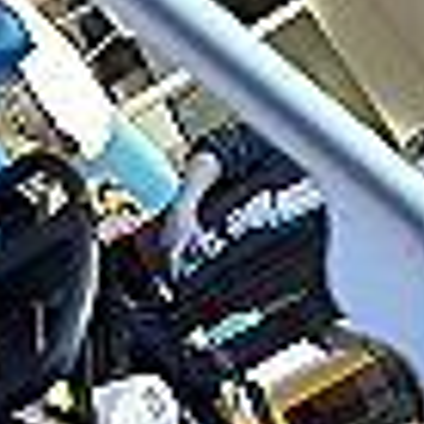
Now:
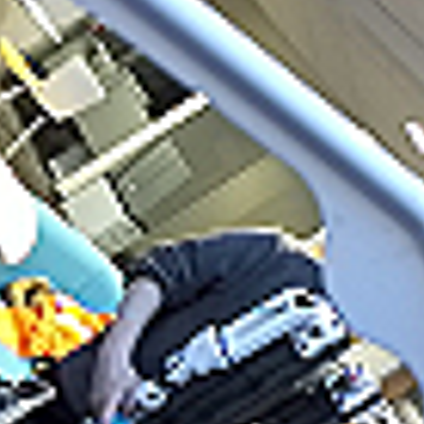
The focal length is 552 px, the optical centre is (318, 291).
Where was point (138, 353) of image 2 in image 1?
[200, 213]
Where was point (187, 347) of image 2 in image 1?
[245, 206]
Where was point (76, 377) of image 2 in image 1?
[148, 242]
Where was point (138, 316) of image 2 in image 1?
[200, 182]
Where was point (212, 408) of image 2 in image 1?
[264, 266]
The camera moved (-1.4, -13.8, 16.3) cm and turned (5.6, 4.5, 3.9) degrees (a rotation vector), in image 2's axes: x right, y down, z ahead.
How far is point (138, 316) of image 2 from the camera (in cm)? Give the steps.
Same point in image 1: (200, 182)
Lens distortion: small
Without the rotation = (200, 182) rotated by (-5.6, -4.5, -3.9) degrees = (150, 245)
Disparity in y = 245 - 316 = -71 px
Pixels from centre = 245 - 291 = -46 px
Depth = (focal length * move down - pixels from centre * move ahead) / disparity = (552 * (-13.8) - (-46) * 16.3) / (-71) = (-7617.6 - (-749.8)) / (-71) = -6867.8 / (-71) = 96.7 cm
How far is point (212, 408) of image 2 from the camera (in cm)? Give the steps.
Same point in image 1: (264, 266)
Lens distortion: small
Without the rotation = (264, 266) rotated by (-5.6, -4.5, -3.9) degrees = (220, 325)
Disparity in y = 325 - 408 = -83 px
Pixels from centre = 325 - 291 = 34 px
Depth = (focal length * move down - pixels from centre * move ahead) / disparity = (552 * (-13.8) - 34 * 16.3) / (-83) = (-7617.6 - 554.2) / (-83) = -8171.8 / (-83) = 98.5 cm
